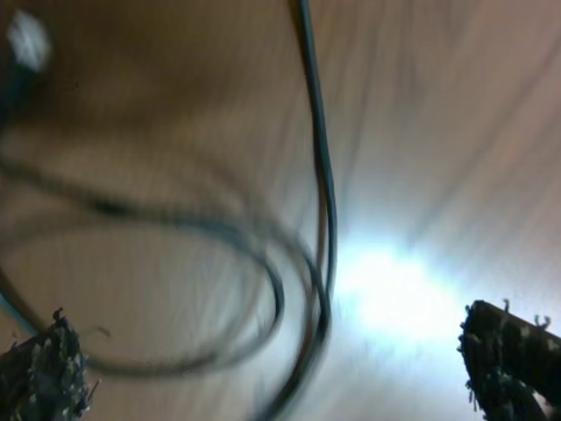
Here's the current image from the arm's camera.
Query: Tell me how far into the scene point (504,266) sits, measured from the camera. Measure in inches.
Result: 9.0 inches
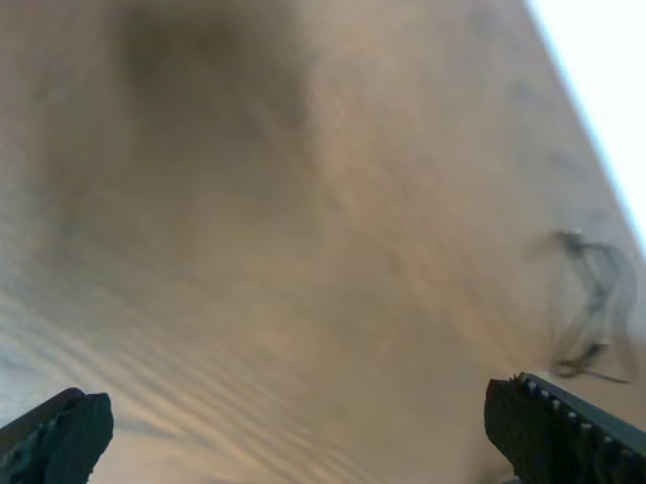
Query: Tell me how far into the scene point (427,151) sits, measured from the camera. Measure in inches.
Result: 15.5 inches
